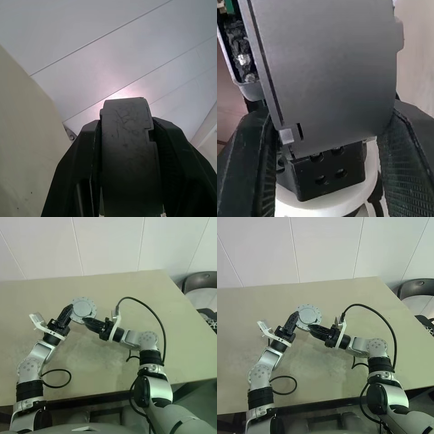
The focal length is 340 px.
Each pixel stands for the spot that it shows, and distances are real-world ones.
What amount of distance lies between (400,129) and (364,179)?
93 mm

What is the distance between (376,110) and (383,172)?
0.018 metres

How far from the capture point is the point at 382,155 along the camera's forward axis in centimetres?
9.2

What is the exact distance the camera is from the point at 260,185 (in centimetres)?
6.5

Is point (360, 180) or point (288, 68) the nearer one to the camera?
point (288, 68)

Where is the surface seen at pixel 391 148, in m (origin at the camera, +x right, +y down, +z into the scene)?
(0.016, 0.010, 0.084)

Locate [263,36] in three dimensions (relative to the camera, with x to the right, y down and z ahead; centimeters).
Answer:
(-1.3, -1.5, 7.0)

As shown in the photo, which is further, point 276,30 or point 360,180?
point 360,180

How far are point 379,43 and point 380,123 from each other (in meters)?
0.021

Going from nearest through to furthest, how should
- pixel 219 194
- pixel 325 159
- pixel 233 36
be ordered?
1. pixel 219 194
2. pixel 233 36
3. pixel 325 159

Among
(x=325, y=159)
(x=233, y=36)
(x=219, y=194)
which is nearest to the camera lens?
(x=219, y=194)

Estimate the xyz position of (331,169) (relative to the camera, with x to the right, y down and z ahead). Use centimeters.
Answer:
(0.3, 2.8, 15.5)

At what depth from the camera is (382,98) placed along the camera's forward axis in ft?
0.271

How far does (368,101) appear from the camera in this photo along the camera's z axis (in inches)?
3.24

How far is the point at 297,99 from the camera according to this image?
0.077m

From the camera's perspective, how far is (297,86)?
0.247 ft

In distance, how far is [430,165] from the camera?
6.9 cm

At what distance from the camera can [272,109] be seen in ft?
0.249

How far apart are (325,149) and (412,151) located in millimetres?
24

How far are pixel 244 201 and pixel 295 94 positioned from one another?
0.086ft

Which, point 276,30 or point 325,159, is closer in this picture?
point 276,30

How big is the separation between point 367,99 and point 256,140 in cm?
2.8

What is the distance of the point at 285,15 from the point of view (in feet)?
0.227
